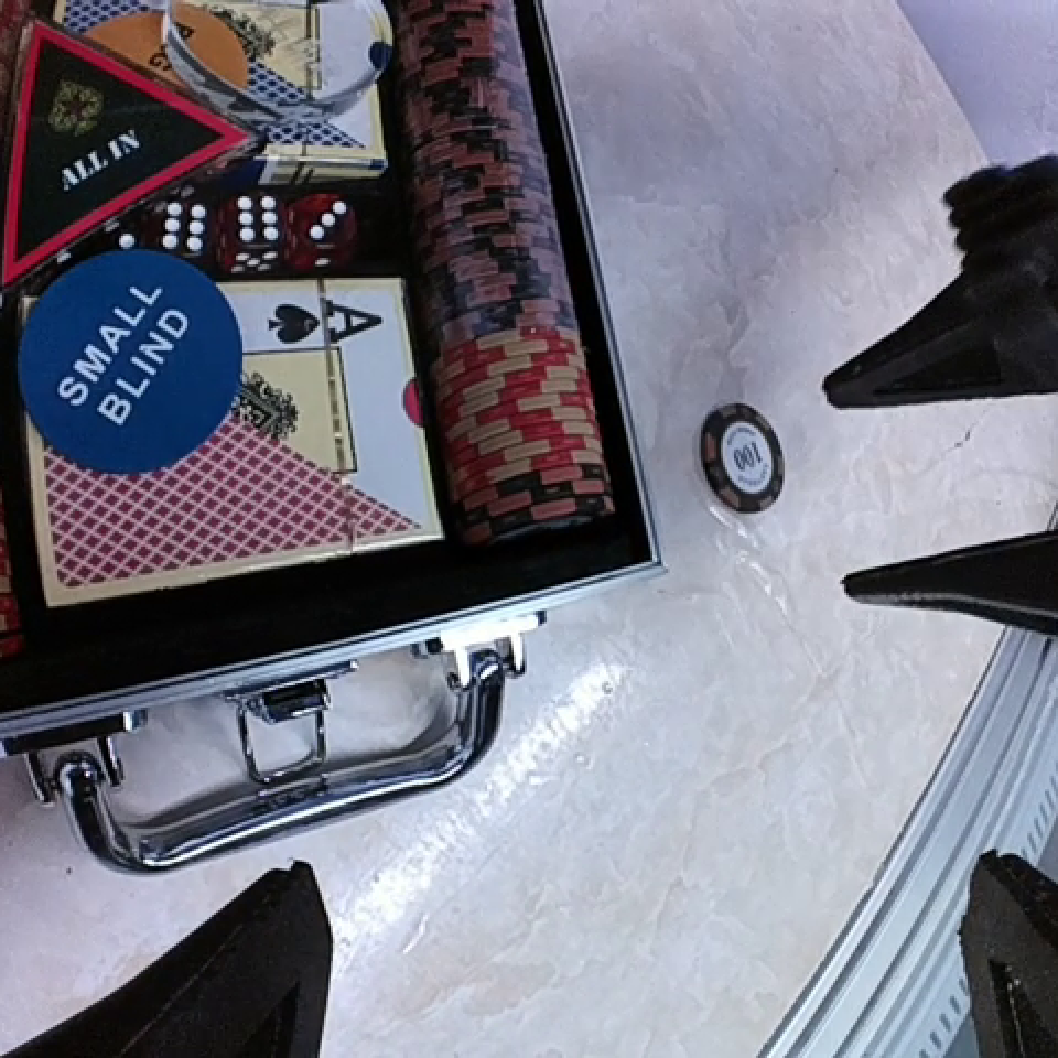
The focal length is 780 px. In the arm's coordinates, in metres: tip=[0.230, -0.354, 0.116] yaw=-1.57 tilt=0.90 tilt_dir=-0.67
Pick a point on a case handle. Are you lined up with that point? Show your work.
Case handle: pixel (281, 810)
Where the gripper would land if lowered vertically: (383, 814)
Gap right in the image ≈ -0.026 m
Gap up in the image ≈ 0.002 m
Image right, in the arm's axes = (cos(yaw), sin(yaw)) = (cos(-1.57), sin(-1.57)) = (0.001, -1.000)
Image up, in the arm's axes = (-sin(yaw), cos(yaw)) = (1.000, 0.001)
Move = gap right × image right + gap up × image up = -0.026 × (0.001, -1.000) + 0.002 × (1.000, 0.001) = (0.002, 0.026) m
Target = tip + move = (0.230, -0.354) + (0.002, 0.026) = (0.232, -0.328) m
Distance to move = √(0.002² + 0.026²) = 0.026 m
Lined up (within 0.02 m)? 0.026 ≥ 0.02, so no
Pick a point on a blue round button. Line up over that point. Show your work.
Blue round button: pixel (133, 342)
Where the gripper would land if lowered vertically: (383, 814)
Gap right in the image ≈ -0.068 m
Gap up in the image ≈ 0.097 m
Image right, in the arm's axes = (cos(yaw), sin(yaw)) = (cos(-1.57), sin(-1.57)) = (0.001, -1.000)
Image up, in the arm's axes = (-sin(yaw), cos(yaw)) = (1.000, 0.001)
Move = gap right × image right + gap up × image up = -0.068 × (0.001, -1.000) + 0.097 × (1.000, 0.001) = (0.097, 0.068) m
Target = tip + move = (0.230, -0.354) + (0.097, 0.068) = (0.327, -0.286) m
Distance to move = √(0.097² + 0.068²) = 0.118 m
Lined up before the move (within 0.02 m)? 0.118 ≥ 0.02, so no
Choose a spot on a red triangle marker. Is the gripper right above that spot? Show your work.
Red triangle marker: pixel (109, 133)
Where the gripper would land if lowered vertically: (383, 814)
Gap right in the image ≈ -0.086 m
Gap up in the image ≈ 0.139 m
Image right, in the arm's axes = (cos(yaw), sin(yaw)) = (cos(-1.57), sin(-1.57)) = (0.001, -1.000)
Image up, in the arm's axes = (-sin(yaw), cos(yaw)) = (1.000, 0.001)
Move = gap right × image right + gap up × image up = -0.086 × (0.001, -1.000) + 0.139 × (1.000, 0.001) = (0.139, 0.086) m
Target = tip + move = (0.230, -0.354) + (0.139, 0.086) = (0.369, -0.268) m
Distance to move = √(0.139² + 0.086²) = 0.163 m
Lined up (within 0.02 m)? 0.163 ≥ 0.02, so no
